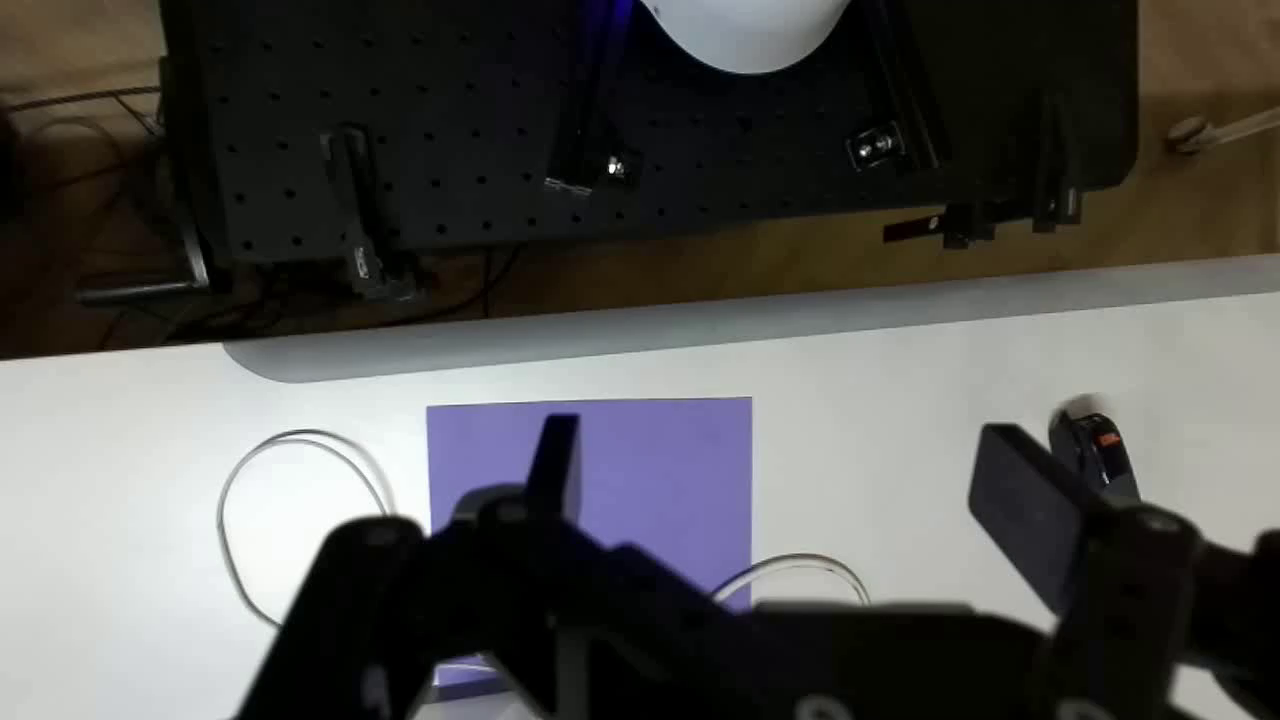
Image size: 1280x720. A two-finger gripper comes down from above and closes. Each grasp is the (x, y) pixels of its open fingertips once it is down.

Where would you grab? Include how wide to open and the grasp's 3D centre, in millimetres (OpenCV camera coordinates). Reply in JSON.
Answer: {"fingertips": [[327, 217], [382, 211]], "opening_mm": 37, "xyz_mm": [-202, -104, 512]}

